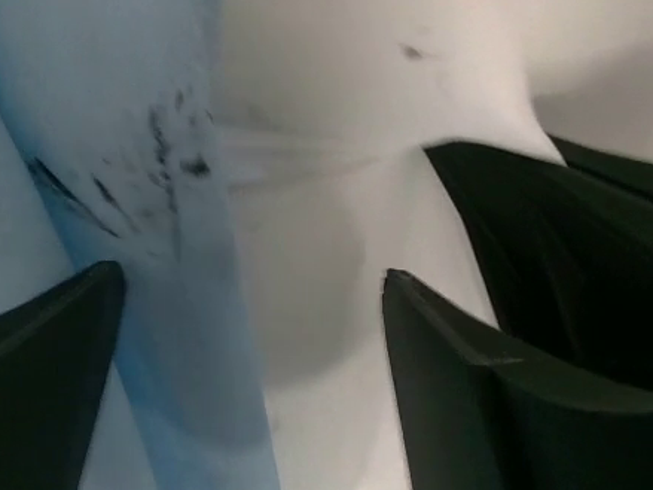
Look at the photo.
**If you measured from the camera, would point (92, 239) or point (76, 279) be closer? Return JSON.**
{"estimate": "point (76, 279)"}

**what is distance of point (73, 370) to the camera
Measure in centimetres. Return JSON.**
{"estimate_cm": 11.3}

**What distance is point (317, 143) from the camera at? Measure in centimetres. Return JSON.**
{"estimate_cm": 15.2}

